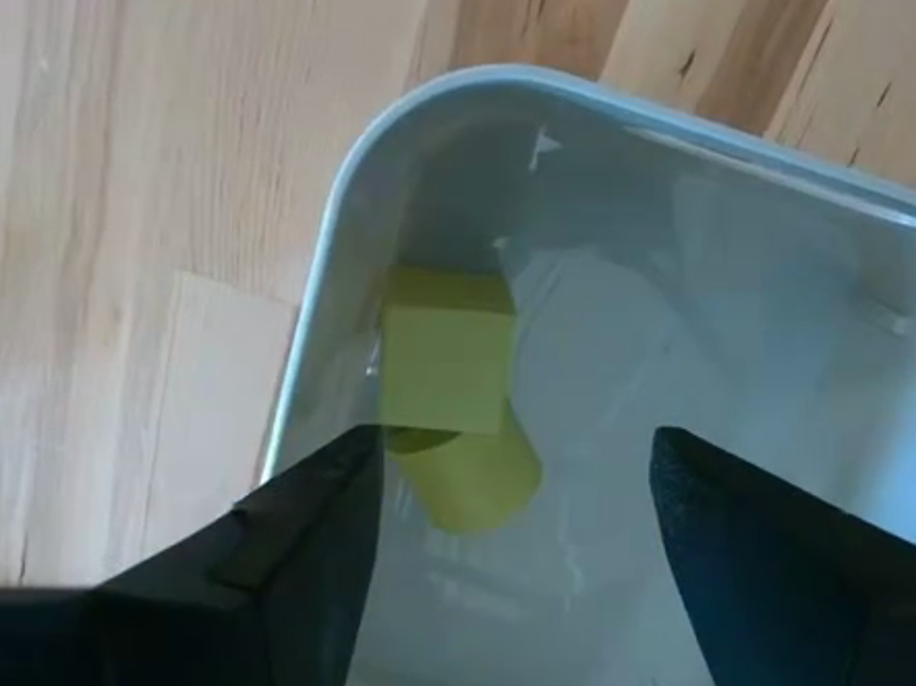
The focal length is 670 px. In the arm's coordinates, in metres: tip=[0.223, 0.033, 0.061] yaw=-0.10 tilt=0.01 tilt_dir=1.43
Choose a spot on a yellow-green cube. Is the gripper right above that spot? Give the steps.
Yellow-green cube: at (448, 349)
Where the gripper would land: (515, 366)
Gap right in the picture: about -0.015 m
Gap up in the picture: about 0.005 m
Picture right, in the arm's axes = (cos(yaw), sin(yaw)) = (cos(-0.10), sin(-0.10)) = (0.995, -0.100)
Picture up, in the arm's axes = (-sin(yaw), cos(yaw)) = (0.100, 0.995)
Move = gap right * picture right + gap up * picture up = -0.015 * (0.995, -0.100) + 0.005 * (0.100, 0.995) = (-0.014, 0.006) m
Goal = tip + move = (0.223, 0.033) + (-0.014, 0.006) = (0.209, 0.039) m
Length of the move = sqrt((-0.014)^2 + 0.006^2) = 0.015 m
Lined up (within 0.02 m)? 0.015 < 0.02, so yes
